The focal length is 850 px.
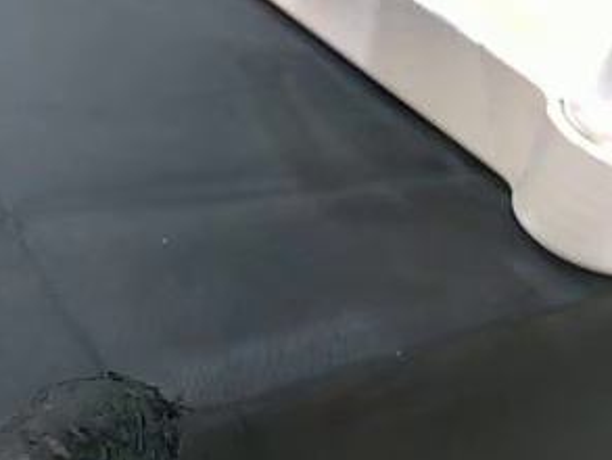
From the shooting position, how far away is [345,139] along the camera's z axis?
287 mm

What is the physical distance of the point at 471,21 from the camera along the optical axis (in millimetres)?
288

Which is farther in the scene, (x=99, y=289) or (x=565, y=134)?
(x=565, y=134)

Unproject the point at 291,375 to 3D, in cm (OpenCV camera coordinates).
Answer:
(-0.3, 3.2, 18.6)

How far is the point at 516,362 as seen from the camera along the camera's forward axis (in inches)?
8.68

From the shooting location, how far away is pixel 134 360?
179 millimetres

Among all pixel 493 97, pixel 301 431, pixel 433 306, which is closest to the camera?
pixel 301 431

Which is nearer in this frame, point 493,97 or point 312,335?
point 312,335

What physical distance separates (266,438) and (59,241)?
7.0 centimetres

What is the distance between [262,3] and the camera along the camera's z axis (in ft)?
1.21

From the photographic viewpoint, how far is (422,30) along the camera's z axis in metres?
0.30

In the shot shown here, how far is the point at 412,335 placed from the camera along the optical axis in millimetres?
208

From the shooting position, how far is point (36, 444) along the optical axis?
7.2cm

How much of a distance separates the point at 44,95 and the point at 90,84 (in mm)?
17

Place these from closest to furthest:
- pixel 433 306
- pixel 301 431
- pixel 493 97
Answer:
pixel 301 431, pixel 433 306, pixel 493 97

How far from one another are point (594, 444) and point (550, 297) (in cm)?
6.3

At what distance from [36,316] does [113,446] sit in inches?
4.32

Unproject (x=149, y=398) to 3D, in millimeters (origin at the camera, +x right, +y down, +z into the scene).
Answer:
(-17, 19, 93)

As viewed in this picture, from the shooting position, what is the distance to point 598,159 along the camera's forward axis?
0.766ft

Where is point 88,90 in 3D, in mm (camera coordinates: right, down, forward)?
(-66, -41, 270)

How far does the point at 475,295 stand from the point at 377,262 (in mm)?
28

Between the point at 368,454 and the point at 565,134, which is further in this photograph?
the point at 565,134
